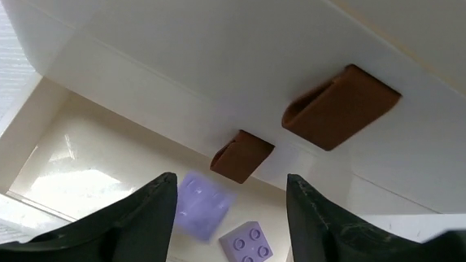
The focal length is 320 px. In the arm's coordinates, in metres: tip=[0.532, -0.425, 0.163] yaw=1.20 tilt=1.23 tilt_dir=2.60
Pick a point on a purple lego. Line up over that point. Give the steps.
Purple lego: pixel (245, 245)
Going straight down, the gripper lands at: (164, 209)
Error right in the picture ≈ 0.060 m
Error up in the picture ≈ -0.029 m
Picture right, in the arm's axes = (cos(yaw), sin(yaw)) = (cos(1.20), sin(1.20)) = (0.362, 0.932)
Picture up, in the arm's axes = (-sin(yaw), cos(yaw)) = (-0.932, 0.362)
Move = error right × picture right + error up × picture up = 0.060 × (0.362, 0.932) + (-0.029) × (-0.932, 0.362) = (0.049, 0.045) m
Target = tip + move = (0.532, -0.425) + (0.049, 0.045) = (0.581, -0.380) m
Length of the move = √(0.049² + 0.045²) = 0.067 m
Lined up before the move (within 0.02 m)? 0.067 ≥ 0.02, so no
